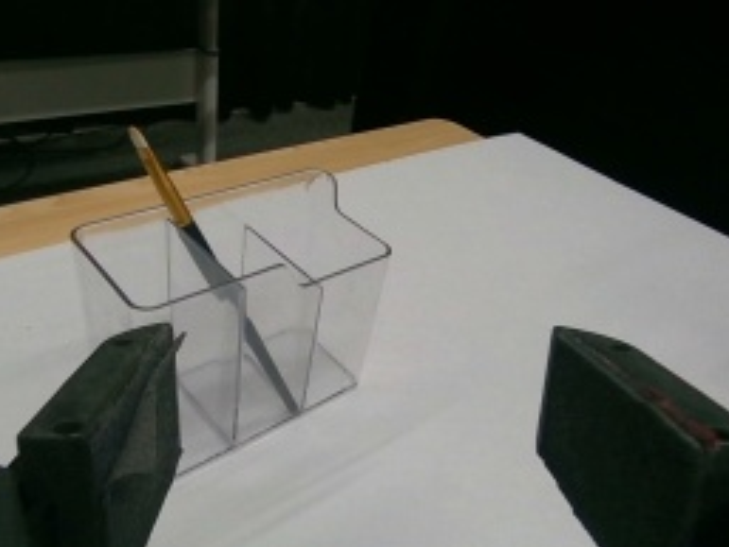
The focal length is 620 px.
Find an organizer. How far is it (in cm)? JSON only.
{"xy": [285, 290], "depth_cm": 24.7}
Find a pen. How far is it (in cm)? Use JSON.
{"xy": [168, 191], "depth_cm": 25.4}
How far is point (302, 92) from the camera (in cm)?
250.9
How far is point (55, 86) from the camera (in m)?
1.607
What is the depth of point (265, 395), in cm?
28.4
